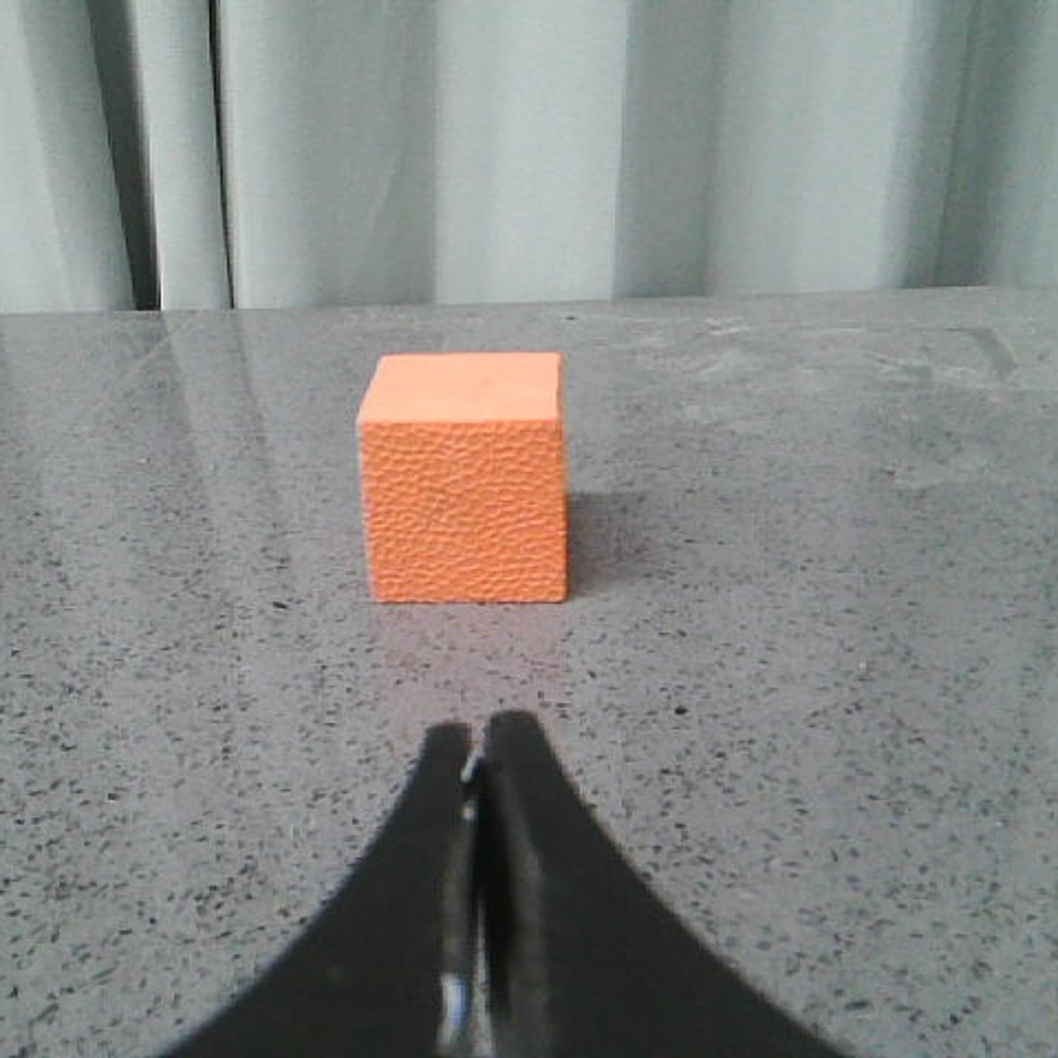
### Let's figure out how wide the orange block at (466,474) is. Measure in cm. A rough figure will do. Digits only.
6

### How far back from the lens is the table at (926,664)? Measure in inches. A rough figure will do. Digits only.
12

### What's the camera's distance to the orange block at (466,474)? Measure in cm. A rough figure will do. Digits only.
31

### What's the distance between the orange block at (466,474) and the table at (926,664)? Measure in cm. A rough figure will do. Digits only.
14

